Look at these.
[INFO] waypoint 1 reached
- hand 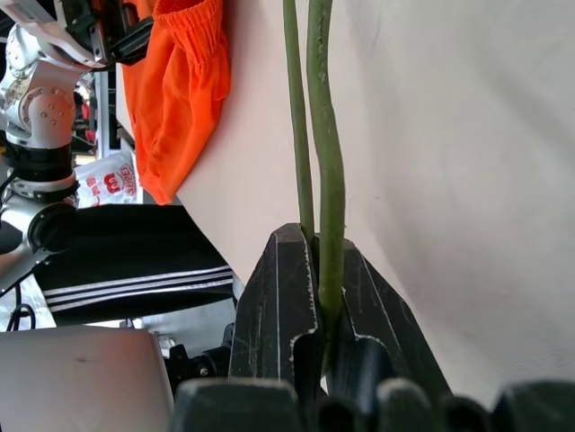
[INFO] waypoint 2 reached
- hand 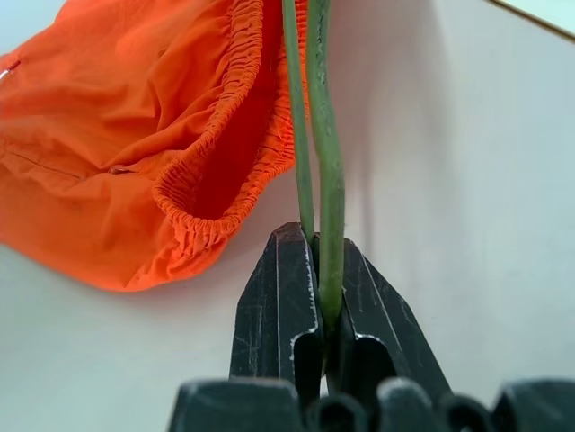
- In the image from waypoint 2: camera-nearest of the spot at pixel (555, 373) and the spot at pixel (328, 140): the spot at pixel (328, 140)
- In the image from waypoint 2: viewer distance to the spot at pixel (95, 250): 16.4cm
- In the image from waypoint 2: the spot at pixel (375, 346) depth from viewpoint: 5.8cm
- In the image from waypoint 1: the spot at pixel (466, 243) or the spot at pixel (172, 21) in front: the spot at pixel (466, 243)
